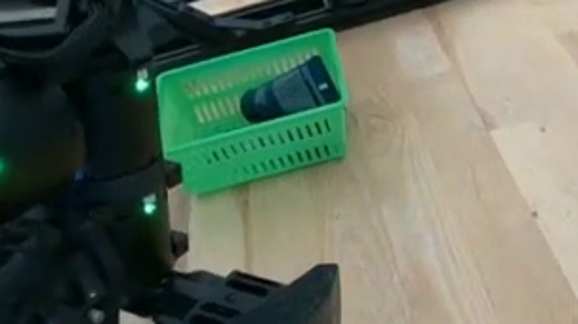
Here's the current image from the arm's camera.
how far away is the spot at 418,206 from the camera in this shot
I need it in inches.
16.3
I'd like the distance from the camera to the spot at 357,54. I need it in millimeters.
582
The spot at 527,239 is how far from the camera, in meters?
0.364
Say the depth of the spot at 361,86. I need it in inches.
21.4
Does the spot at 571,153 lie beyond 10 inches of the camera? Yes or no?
Yes.
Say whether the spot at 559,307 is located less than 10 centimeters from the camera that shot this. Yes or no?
No.
